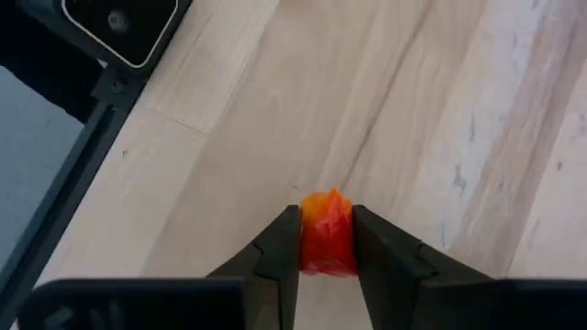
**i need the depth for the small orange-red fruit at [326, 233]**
91 mm.

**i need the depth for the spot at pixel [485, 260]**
116 mm.

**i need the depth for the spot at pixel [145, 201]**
135 mm.

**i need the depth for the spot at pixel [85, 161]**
140 mm.

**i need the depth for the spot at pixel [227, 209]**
130 mm.

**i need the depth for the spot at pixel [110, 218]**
135 mm.

